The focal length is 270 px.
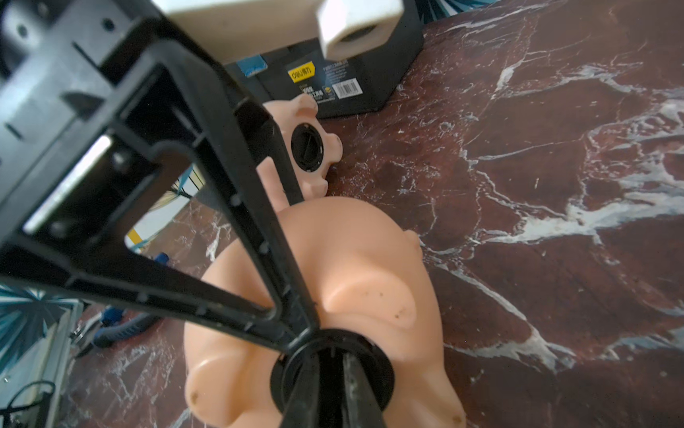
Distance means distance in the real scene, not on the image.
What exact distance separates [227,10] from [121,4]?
1.41 inches

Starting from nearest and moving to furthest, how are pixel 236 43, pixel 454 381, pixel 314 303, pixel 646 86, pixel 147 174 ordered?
pixel 147 174 < pixel 314 303 < pixel 236 43 < pixel 454 381 < pixel 646 86

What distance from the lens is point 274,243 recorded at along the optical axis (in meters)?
0.073

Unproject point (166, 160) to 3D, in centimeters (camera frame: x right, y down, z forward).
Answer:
(-4.1, -1.1, 6.0)

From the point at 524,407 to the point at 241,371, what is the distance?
122 mm

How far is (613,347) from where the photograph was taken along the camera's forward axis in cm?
11.9

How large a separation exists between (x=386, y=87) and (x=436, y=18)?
22.3 cm

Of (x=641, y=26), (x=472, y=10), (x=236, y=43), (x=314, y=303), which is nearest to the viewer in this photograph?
(x=314, y=303)

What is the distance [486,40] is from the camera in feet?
1.030

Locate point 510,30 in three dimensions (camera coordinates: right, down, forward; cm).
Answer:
(18.4, -18.7, 30.2)

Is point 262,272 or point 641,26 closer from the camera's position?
point 262,272

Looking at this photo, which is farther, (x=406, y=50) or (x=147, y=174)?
(x=406, y=50)

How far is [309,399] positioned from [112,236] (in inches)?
2.60

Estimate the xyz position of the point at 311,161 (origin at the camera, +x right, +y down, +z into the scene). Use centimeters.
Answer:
(-3.1, -4.9, 26.8)

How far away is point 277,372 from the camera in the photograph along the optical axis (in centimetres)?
8.7

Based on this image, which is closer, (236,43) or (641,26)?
(236,43)

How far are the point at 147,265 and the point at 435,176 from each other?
0.682 ft

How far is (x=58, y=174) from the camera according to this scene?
0.052 meters

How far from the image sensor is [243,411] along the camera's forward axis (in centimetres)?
8.8

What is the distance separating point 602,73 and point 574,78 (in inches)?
0.62

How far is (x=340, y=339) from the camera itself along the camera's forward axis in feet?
0.277

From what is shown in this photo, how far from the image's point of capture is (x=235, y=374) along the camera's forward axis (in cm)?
8.2

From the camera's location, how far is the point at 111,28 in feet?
0.211
